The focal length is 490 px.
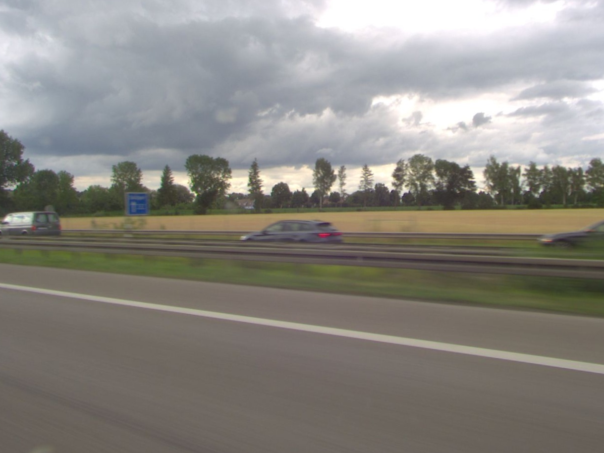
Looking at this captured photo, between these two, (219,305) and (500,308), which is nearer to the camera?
(500,308)

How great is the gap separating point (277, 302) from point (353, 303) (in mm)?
1360

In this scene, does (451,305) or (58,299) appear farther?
(58,299)

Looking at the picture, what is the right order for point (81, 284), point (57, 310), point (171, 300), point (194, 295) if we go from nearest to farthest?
point (57, 310), point (171, 300), point (194, 295), point (81, 284)

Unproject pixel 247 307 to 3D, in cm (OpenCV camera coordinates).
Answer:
(-92, 132, 845)

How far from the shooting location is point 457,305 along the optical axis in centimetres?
831

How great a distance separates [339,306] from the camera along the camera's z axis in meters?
8.32

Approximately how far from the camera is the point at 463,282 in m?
12.6

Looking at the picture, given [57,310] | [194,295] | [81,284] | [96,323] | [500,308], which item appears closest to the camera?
[96,323]

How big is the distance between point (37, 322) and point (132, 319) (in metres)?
1.31

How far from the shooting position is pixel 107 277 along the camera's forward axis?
42.9 feet

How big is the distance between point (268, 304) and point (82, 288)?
4896 mm

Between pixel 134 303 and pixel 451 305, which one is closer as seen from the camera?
pixel 451 305

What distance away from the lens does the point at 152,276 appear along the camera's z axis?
43.0 feet

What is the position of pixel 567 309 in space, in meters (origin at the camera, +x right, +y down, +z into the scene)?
(4.25, 1.28, 7.49)

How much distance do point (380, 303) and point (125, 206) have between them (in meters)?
35.3

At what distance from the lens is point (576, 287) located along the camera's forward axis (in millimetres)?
10519

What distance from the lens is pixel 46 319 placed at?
7763 mm

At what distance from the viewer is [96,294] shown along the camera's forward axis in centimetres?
1024

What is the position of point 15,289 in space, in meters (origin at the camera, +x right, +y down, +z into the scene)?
(-6.14, 1.29, 11.12)

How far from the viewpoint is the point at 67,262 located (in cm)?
1667

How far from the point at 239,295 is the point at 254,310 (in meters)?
1.65

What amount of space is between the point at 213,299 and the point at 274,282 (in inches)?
80.9
